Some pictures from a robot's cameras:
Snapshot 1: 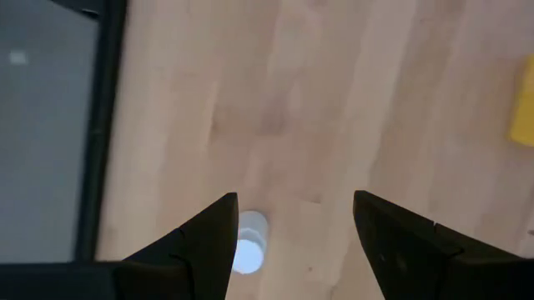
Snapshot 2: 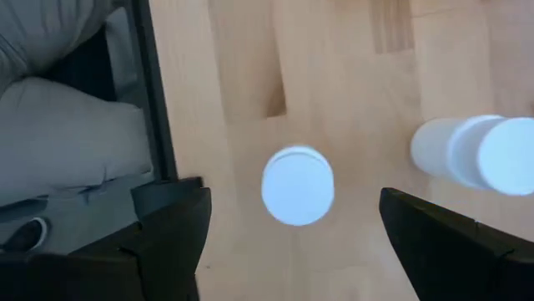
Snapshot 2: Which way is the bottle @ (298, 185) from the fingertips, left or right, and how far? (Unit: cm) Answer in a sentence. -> The arm's lateral step to align the jaws with the bottle @ (298, 185) is 0.4 cm to the right.
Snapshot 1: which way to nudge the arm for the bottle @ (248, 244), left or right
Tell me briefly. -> The bottle @ (248, 244) is positioned to the gripper's left.
